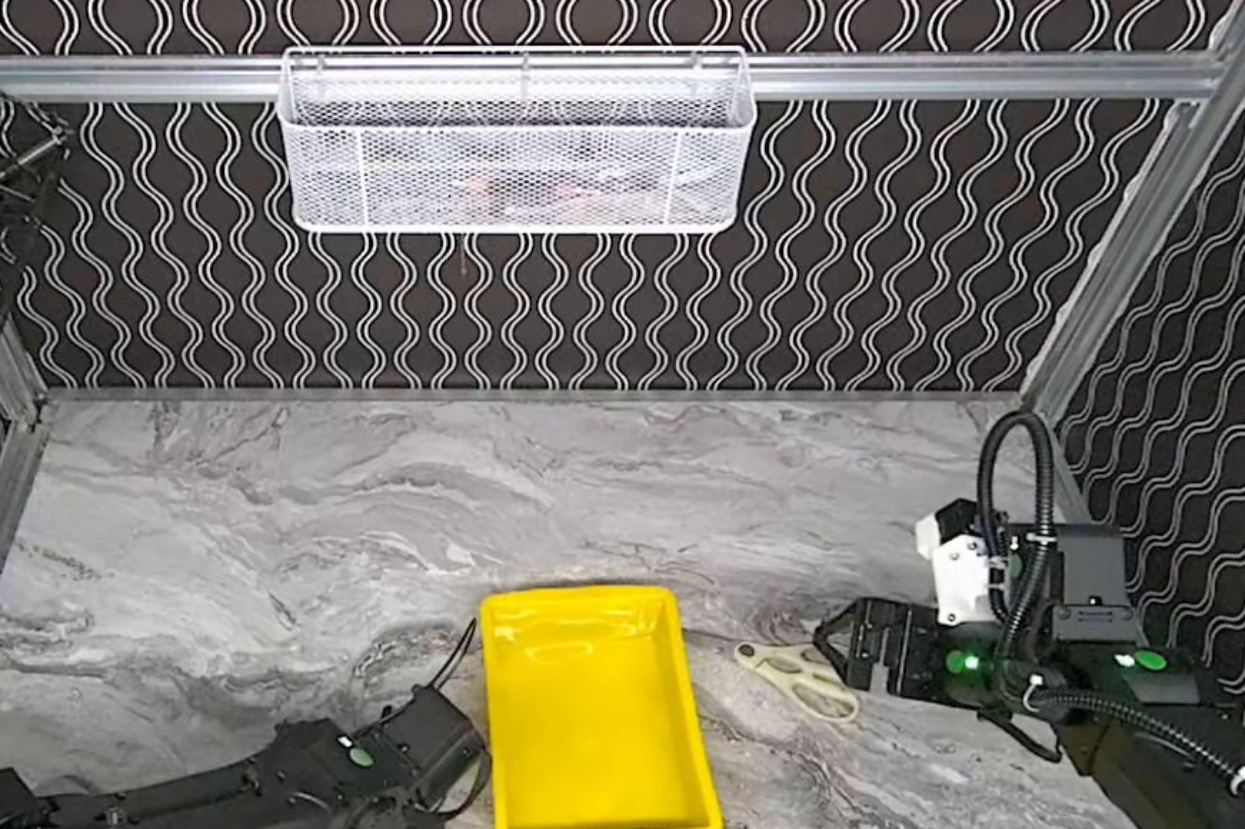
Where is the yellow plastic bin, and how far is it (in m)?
(599, 745), 0.940 m
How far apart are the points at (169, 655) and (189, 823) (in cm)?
52.1
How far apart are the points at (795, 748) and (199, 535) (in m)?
0.624
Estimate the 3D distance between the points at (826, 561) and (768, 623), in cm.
10.5
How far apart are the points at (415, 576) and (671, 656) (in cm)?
27.7
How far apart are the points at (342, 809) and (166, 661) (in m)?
0.465
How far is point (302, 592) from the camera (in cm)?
106.5
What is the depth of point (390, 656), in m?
1.014
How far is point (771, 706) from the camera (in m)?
0.985
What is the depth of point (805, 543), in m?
1.106
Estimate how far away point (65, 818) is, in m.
0.488
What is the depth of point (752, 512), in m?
1.133
